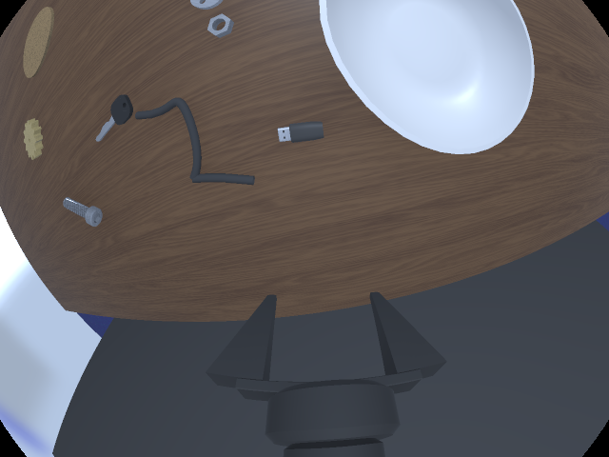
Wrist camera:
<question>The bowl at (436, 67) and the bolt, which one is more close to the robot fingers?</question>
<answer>The bowl</answer>
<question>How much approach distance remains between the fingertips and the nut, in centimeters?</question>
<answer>3 cm</answer>
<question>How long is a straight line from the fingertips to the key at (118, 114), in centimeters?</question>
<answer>20 cm</answer>
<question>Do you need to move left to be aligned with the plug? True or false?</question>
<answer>True</answer>
